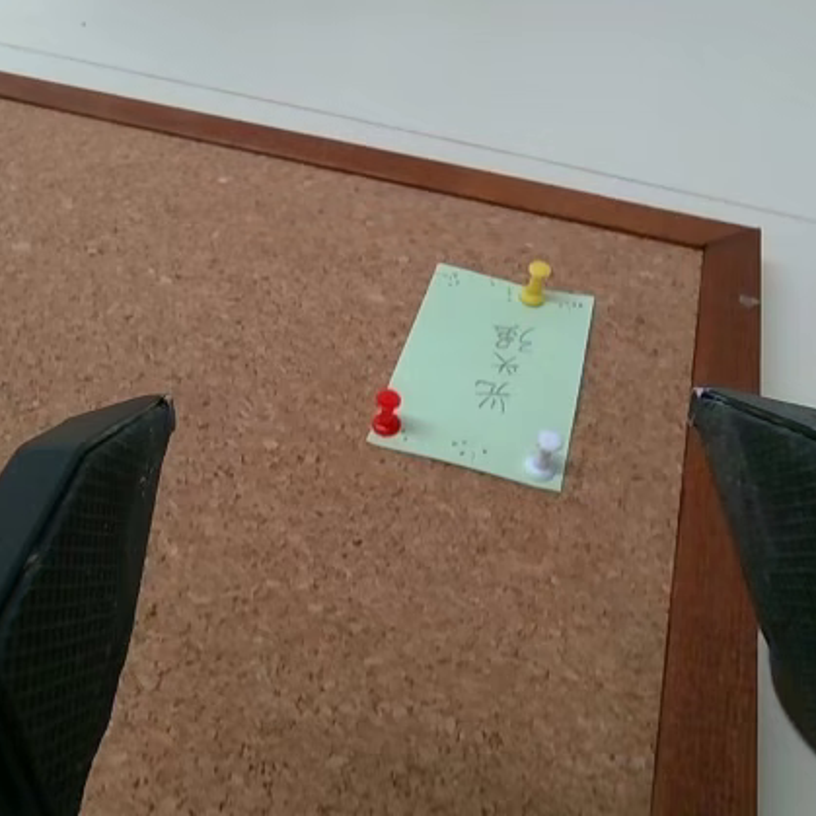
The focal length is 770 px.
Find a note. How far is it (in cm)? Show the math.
Pixel: (493, 372)
Edge pixels: (399, 356), (578, 395)
Size in pixels = sqrt((578 - 399)**2 + (395 - 356)**2) = 183 px
True size ~ 5.1 cm
Distance = focal length * true size / size in pixels = 770 * 5.1 / 183 = 21.5 cm
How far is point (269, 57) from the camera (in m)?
0.385
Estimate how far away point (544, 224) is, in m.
0.267
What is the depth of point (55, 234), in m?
0.258
